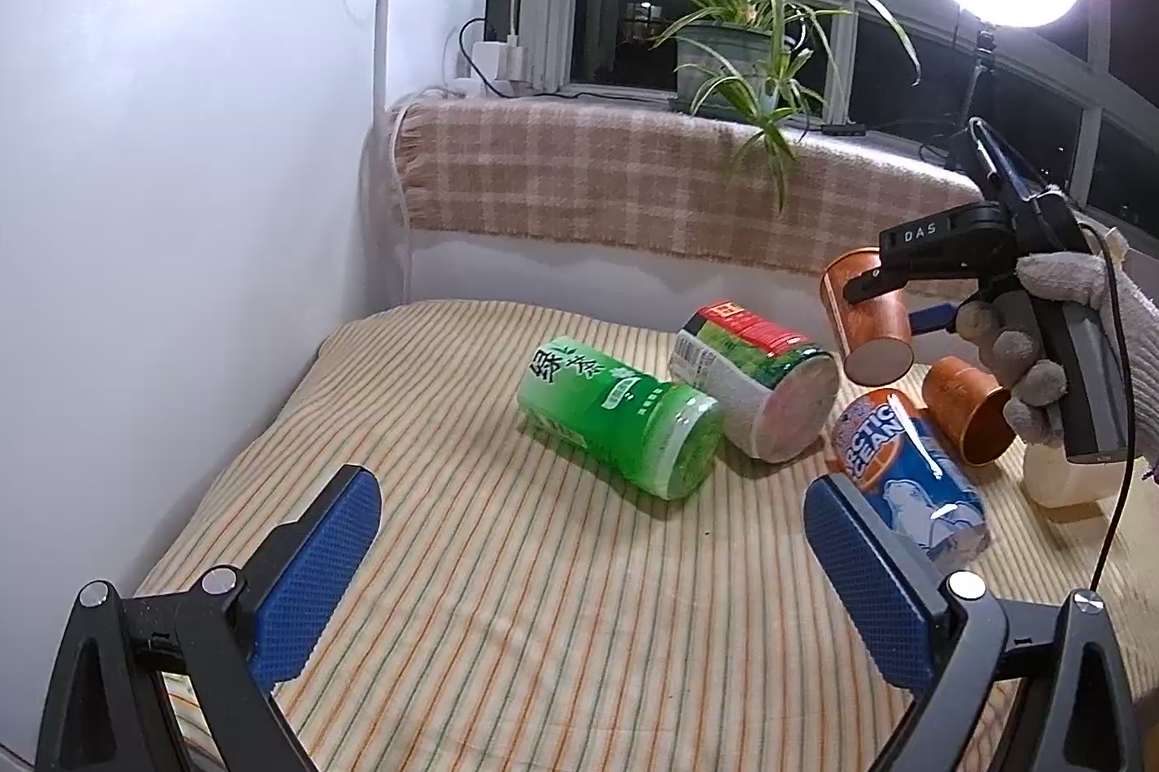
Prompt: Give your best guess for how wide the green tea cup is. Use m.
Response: 0.058 m

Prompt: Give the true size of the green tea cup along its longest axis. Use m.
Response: 0.124 m

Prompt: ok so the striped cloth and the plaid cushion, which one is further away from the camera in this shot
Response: the plaid cushion

